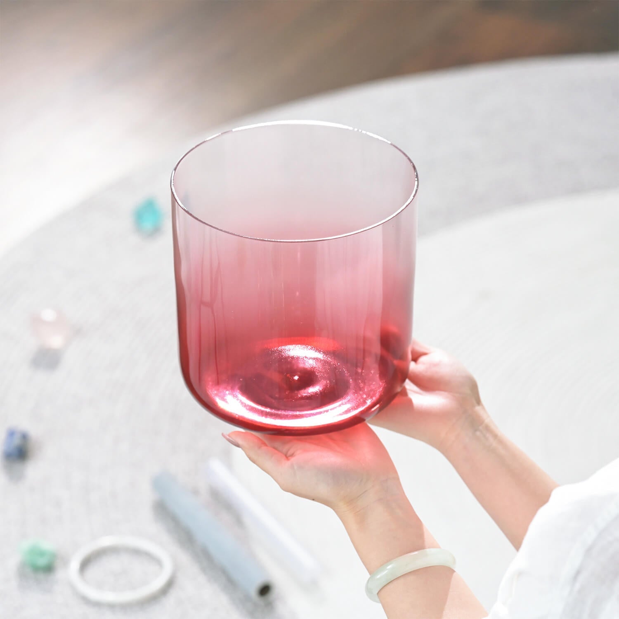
closest to cam between the white ring at [119, 595] and the pink crystal singing bowl?
=> pink crystal singing bowl
closest to cam between pixel [313, 151] and pixel [547, 200]?
=> pixel [313, 151]
closest to cam between pixel [382, 119] and the small gemstone at [51, 329]?
=> small gemstone at [51, 329]
Distance between the small gemstone at [51, 329] and the pink crystal singing bowl at [294, 274] please
Give it in metres.
=> 0.67
Camera distance of pixel [85, 357] (metres)?
=> 1.52
Compute the norm of the vector from pixel [85, 357] to the white ring at [119, 595]. Give it in metres.
=> 0.37
